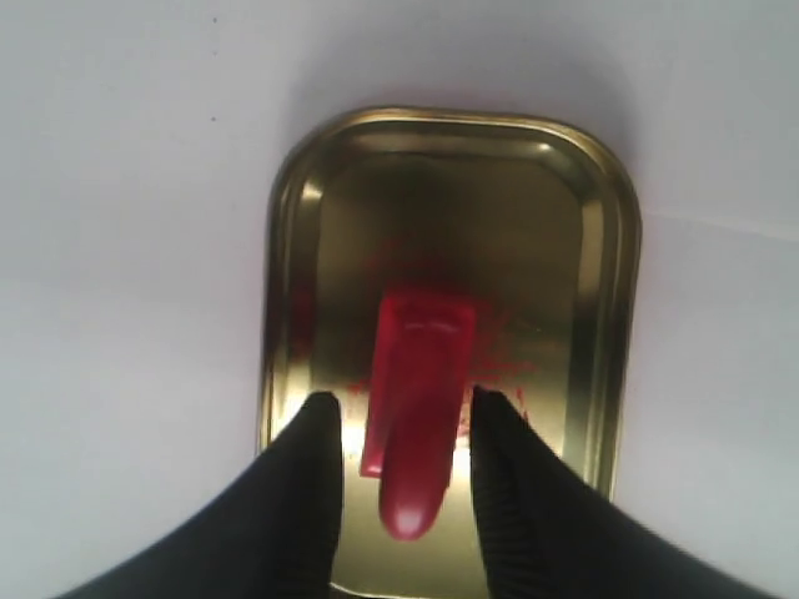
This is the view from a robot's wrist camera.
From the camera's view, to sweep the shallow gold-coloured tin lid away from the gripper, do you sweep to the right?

yes

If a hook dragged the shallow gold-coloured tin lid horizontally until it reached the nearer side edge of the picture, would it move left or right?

right

